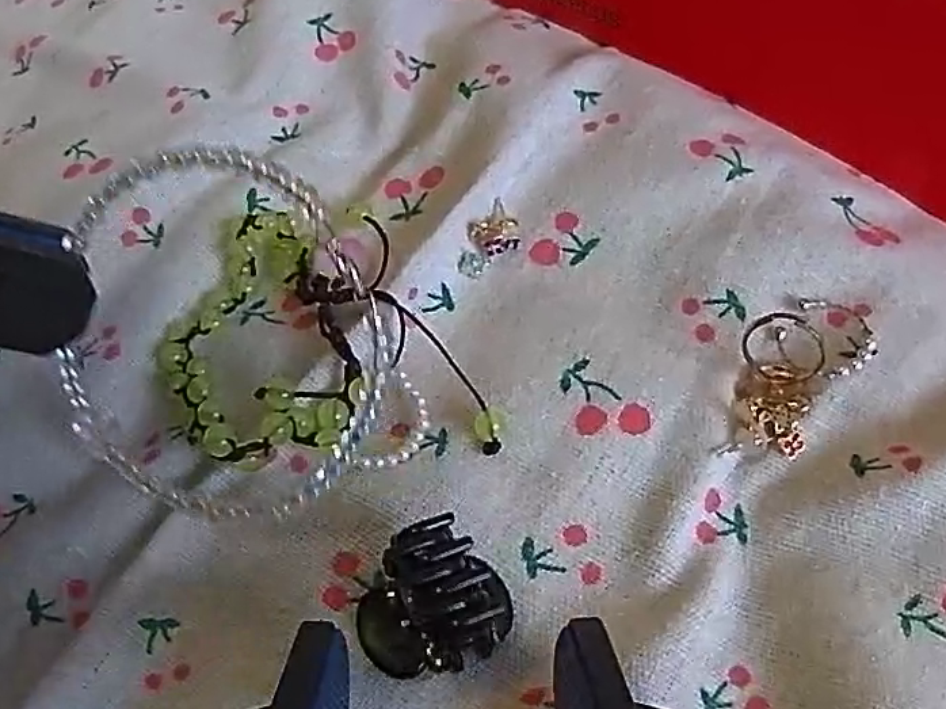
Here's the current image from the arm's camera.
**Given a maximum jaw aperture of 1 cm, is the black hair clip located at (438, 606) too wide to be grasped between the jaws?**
Yep.

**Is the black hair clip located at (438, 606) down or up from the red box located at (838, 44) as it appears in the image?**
Down.

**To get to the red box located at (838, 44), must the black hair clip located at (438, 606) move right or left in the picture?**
Right.

